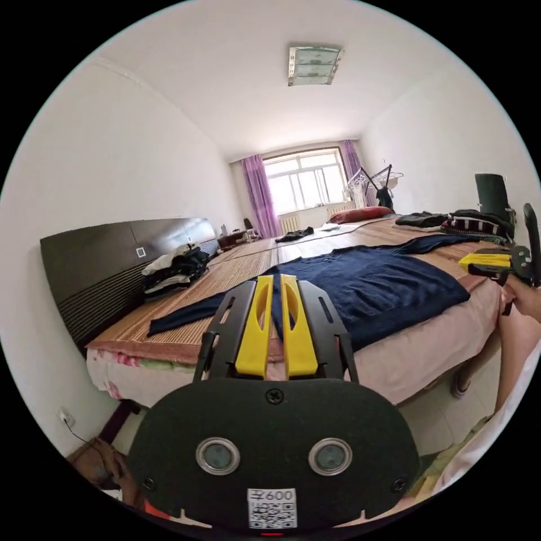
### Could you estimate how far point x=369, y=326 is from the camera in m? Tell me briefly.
The camera is 0.3 metres from point x=369, y=326.

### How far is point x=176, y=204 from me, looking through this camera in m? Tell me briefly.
Estimated at 1.9 metres.

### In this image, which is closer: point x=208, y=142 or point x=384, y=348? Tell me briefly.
Point x=384, y=348 sits closer.

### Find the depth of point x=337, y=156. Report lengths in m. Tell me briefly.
It's 4.2 metres away.

